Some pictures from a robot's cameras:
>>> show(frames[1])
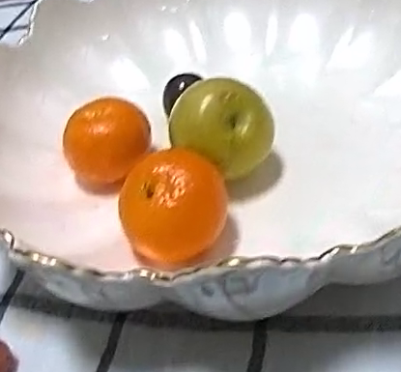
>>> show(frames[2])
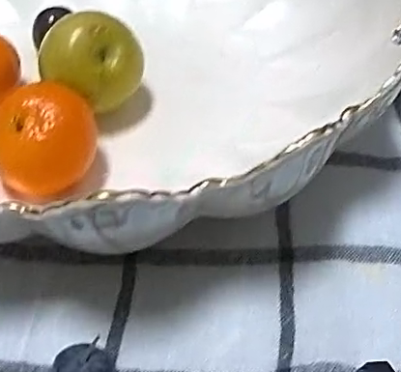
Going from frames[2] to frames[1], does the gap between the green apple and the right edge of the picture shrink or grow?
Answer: shrink
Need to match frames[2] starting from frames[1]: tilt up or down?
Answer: down
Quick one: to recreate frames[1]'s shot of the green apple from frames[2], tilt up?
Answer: yes
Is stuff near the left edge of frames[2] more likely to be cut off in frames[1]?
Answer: no
